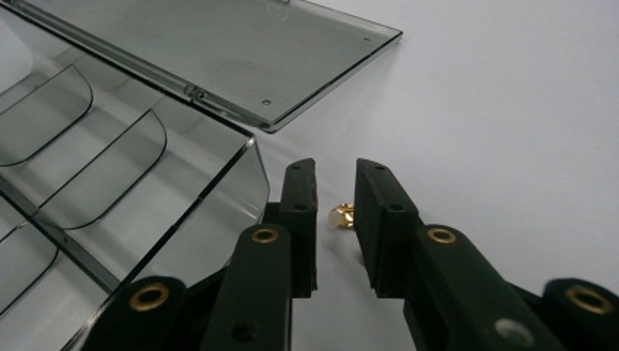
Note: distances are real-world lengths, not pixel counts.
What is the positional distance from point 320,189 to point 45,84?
6.63 inches

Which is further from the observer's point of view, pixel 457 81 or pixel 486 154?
pixel 457 81

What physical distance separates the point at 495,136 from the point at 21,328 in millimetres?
206

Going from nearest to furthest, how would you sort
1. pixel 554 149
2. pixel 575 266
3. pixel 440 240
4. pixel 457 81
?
pixel 440 240 < pixel 575 266 < pixel 554 149 < pixel 457 81

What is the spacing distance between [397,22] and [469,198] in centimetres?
12.0

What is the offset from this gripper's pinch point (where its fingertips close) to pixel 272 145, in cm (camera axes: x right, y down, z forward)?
(-2.6, -2.1, 3.8)

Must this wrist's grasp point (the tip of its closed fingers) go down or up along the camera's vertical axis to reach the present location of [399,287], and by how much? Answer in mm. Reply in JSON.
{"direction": "down", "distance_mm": 20}

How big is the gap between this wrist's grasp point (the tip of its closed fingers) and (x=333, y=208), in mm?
21

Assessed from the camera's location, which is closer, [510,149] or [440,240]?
[440,240]

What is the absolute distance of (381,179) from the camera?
0.085 meters

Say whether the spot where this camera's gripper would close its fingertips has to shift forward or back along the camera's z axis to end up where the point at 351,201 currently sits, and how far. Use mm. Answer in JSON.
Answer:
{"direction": "forward", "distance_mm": 21}

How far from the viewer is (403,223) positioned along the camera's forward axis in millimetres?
70

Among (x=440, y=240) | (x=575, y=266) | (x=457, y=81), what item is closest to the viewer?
(x=440, y=240)

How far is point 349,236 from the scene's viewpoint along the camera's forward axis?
12.6cm

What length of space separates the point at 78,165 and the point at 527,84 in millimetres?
226

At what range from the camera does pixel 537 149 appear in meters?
0.141

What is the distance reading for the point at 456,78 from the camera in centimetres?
16.6

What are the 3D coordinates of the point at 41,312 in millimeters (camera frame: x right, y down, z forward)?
(-99, 51, 117)

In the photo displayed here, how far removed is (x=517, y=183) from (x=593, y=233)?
3.1cm

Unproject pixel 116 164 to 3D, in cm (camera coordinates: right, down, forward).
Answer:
(-9.1, -0.5, 14.9)

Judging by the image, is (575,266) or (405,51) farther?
(405,51)

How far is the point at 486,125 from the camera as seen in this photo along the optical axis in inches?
5.89

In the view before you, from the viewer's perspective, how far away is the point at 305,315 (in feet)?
0.367

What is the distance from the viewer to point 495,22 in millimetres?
187

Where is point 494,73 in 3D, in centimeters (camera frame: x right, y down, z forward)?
(9.8, -5.3, 16.6)

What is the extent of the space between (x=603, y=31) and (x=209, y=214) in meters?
0.232

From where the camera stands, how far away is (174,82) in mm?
114
